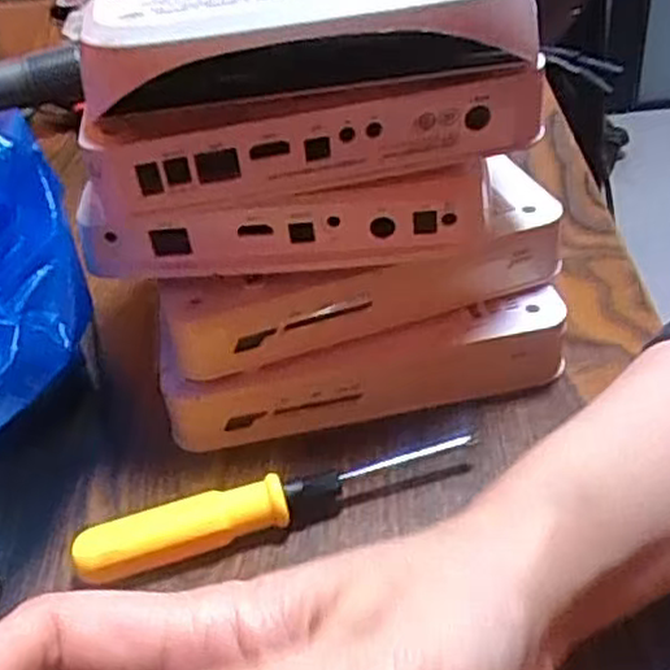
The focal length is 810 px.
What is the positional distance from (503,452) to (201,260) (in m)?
0.148

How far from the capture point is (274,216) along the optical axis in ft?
1.053

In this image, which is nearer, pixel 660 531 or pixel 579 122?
pixel 660 531

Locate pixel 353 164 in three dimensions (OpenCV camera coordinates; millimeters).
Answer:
(7, -65, 308)

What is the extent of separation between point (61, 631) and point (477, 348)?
226 millimetres

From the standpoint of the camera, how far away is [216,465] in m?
0.356

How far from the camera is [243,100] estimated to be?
28.6 centimetres

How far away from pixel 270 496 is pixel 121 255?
119mm

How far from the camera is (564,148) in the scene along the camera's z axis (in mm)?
495

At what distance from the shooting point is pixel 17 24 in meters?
0.897

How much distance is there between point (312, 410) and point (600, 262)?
18.0cm

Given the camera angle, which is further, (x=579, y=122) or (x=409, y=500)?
(x=579, y=122)

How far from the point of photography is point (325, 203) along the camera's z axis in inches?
12.47

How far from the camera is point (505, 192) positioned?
1.187ft

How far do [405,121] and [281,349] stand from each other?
0.351ft

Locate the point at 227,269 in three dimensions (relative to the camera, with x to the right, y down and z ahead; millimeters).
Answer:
(-45, -27, 335)

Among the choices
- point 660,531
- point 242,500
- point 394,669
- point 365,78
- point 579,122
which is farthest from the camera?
point 579,122

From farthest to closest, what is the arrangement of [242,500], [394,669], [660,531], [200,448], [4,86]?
[4,86] > [200,448] > [242,500] > [660,531] > [394,669]

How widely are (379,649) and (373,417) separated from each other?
20.1cm

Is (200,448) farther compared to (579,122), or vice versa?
(579,122)

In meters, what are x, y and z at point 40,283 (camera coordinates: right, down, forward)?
(-0.111, -0.019, 0.301)

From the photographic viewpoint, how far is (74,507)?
33.9 centimetres

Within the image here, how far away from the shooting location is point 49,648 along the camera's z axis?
0.516ft
